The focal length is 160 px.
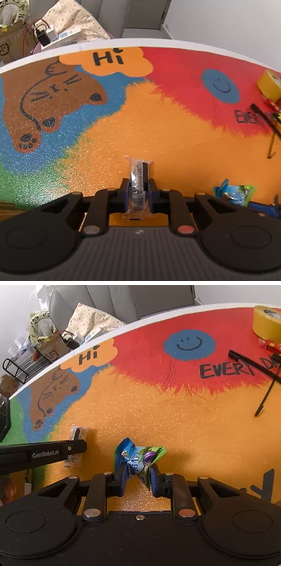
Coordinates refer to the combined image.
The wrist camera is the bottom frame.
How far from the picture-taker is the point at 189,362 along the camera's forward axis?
24.3cm

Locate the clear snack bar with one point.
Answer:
(76, 434)

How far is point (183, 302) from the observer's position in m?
1.437

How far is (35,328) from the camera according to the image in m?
1.110

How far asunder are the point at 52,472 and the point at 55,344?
5.382 ft

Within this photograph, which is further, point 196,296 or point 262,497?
point 196,296

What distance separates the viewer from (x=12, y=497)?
19.0 centimetres

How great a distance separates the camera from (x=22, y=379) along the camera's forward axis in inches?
76.07

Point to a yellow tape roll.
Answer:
[269,323]

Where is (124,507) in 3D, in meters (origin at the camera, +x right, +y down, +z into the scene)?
(-0.022, 0.107, 0.190)

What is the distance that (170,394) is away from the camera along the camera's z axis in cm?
23.1

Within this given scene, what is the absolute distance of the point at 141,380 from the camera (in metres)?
0.258

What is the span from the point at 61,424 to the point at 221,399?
0.899ft

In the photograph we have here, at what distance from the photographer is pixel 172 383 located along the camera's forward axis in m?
0.238

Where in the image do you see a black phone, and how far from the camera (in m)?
[3, 421], 0.367 m

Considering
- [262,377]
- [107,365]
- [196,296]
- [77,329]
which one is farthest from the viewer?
[196,296]

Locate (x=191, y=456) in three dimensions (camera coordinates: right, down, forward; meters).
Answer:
(0.063, 0.038, 0.190)

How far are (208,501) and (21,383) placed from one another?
2759 millimetres

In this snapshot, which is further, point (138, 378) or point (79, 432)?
point (138, 378)

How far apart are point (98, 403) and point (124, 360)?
9.8 centimetres
